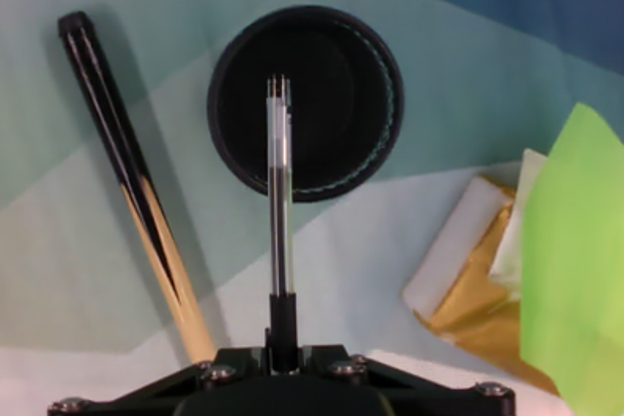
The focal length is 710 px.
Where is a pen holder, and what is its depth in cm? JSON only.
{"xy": [309, 43], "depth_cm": 40.9}
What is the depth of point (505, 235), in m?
0.385
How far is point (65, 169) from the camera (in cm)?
41.1
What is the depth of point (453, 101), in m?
0.426
